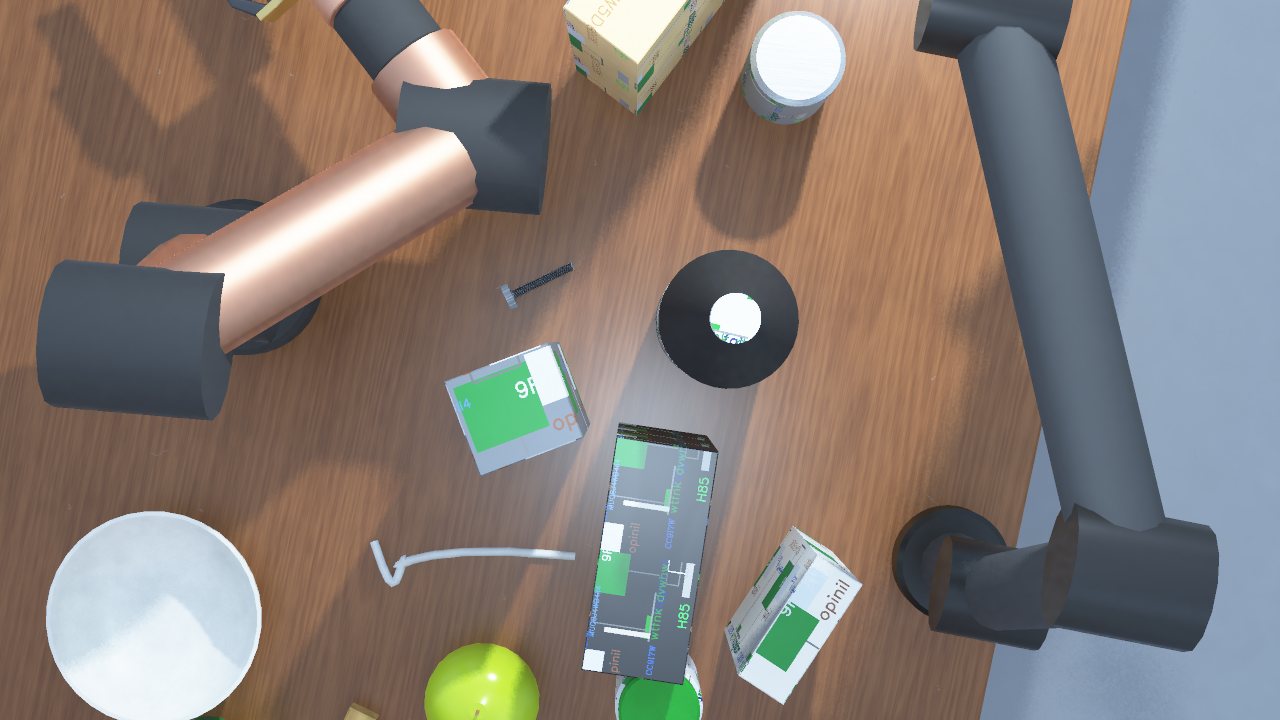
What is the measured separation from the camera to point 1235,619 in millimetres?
2144

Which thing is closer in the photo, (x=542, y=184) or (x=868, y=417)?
(x=542, y=184)

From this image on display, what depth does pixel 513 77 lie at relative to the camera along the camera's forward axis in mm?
1450

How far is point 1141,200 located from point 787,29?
3.049ft

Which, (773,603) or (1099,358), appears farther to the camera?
(773,603)

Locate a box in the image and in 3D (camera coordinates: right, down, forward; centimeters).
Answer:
(789, 614), at (9.7, 16.6, 125.8)

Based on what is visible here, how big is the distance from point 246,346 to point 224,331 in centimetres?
27.1

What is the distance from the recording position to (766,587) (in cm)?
138.4

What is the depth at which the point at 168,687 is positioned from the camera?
1441 millimetres

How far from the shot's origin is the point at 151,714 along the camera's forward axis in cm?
141.9

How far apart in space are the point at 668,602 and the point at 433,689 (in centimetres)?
23.8

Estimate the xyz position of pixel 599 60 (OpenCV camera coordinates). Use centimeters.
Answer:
(-2.7, -20.0, 129.2)

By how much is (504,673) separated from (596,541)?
128 millimetres

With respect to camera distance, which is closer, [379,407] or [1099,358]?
[1099,358]

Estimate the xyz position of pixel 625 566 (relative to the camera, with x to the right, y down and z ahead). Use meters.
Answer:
(-0.009, 0.133, 1.248)

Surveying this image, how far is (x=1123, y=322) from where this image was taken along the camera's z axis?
2.140 m

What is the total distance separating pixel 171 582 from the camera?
1450 mm

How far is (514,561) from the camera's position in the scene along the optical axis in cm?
145.5
